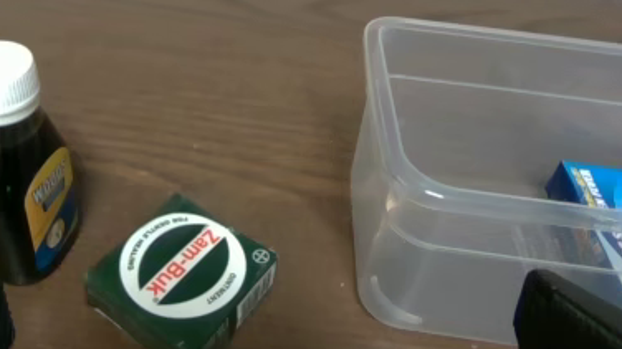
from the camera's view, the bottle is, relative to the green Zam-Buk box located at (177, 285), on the left.
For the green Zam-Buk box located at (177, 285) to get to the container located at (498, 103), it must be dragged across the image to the right.
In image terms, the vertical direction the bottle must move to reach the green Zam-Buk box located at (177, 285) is down.
